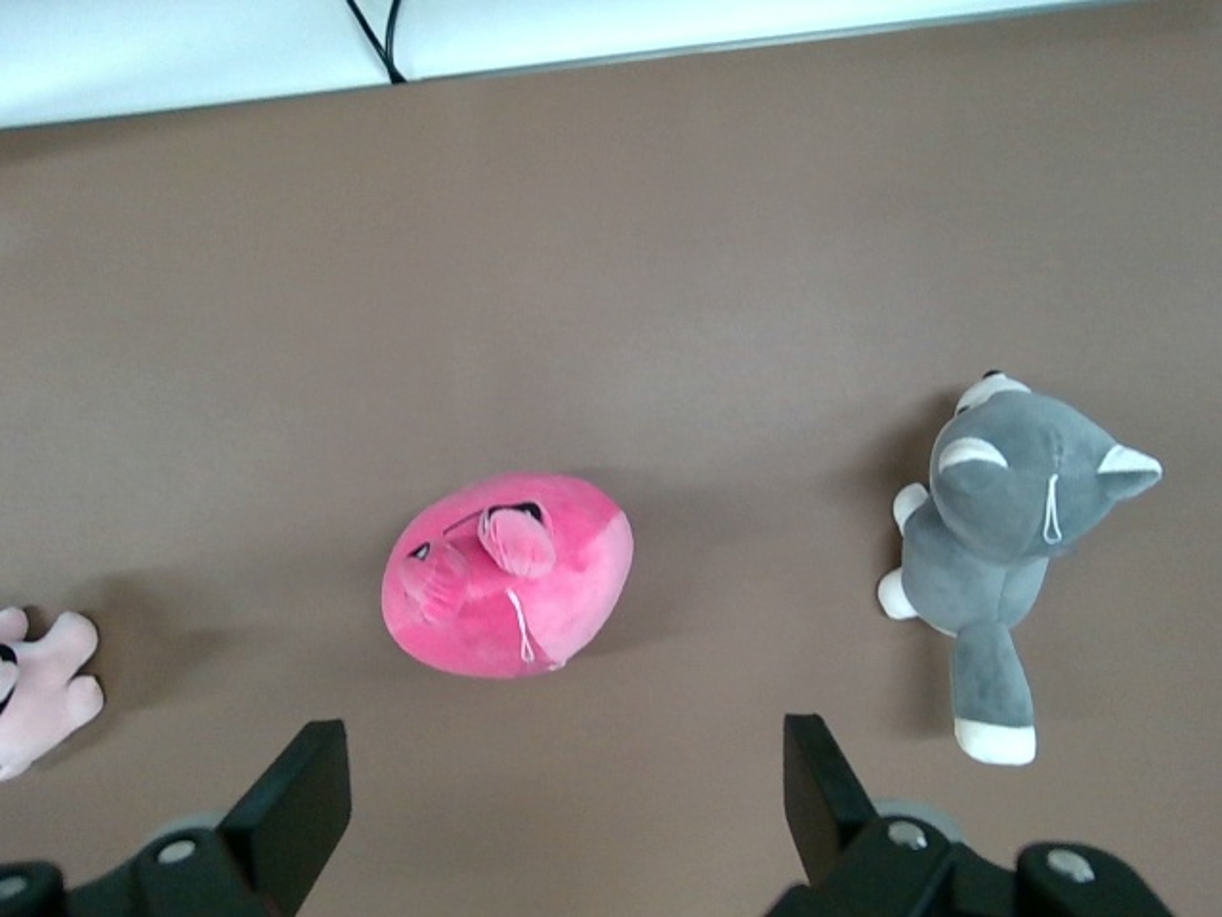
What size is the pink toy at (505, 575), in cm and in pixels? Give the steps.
True span ≈ 16.8 cm
Opposite edges: (384, 575), (625, 575)
Span in the image = 625 − 384 = 241 px
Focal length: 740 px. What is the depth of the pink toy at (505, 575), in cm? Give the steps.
Depth = focal length × true span ÷ span in the image = 740 × 16.8 ÷ 241 = 51.6 cm
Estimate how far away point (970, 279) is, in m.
0.613
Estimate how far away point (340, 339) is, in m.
0.623
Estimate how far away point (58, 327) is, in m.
0.626
